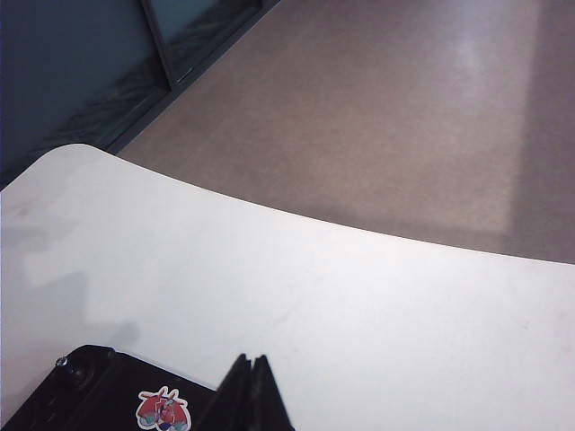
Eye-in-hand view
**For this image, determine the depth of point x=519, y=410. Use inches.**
12.6 inches.

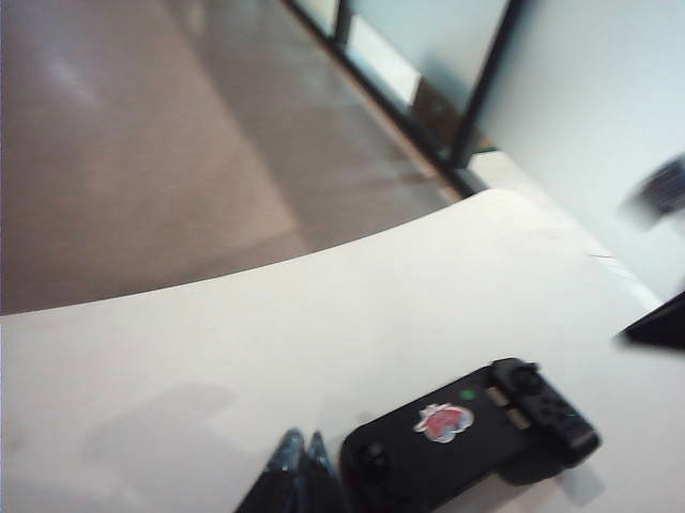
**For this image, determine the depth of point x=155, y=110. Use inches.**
77.1 inches.

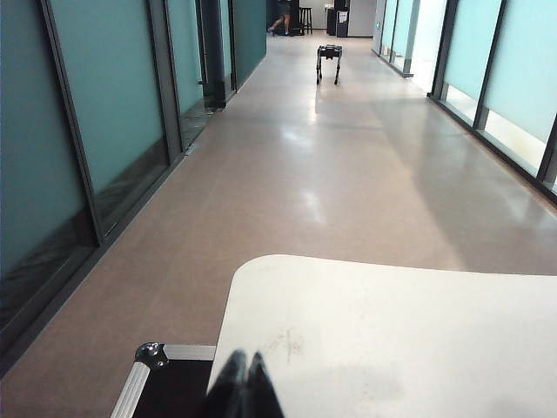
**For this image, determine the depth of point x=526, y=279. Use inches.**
15.5 inches.

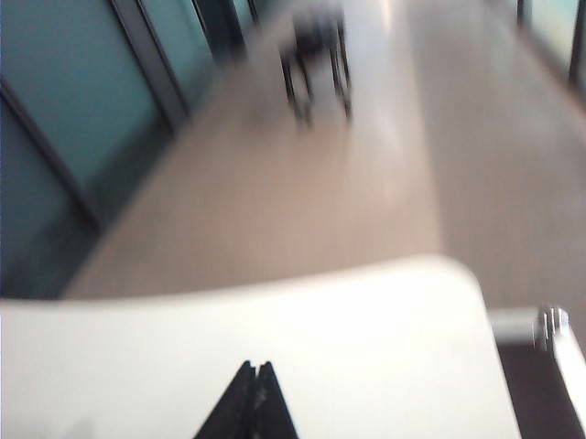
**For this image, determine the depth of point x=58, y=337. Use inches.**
20.2 inches.

